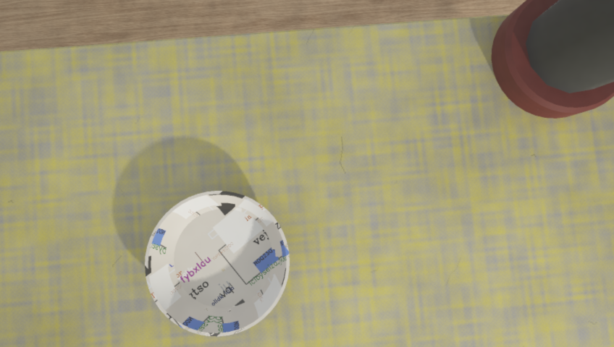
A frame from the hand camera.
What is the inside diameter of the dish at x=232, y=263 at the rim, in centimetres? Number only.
9

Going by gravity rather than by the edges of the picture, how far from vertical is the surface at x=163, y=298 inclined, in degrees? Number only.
21

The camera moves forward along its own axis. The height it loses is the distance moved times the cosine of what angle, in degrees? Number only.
4

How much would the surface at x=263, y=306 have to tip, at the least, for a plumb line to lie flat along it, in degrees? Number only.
24

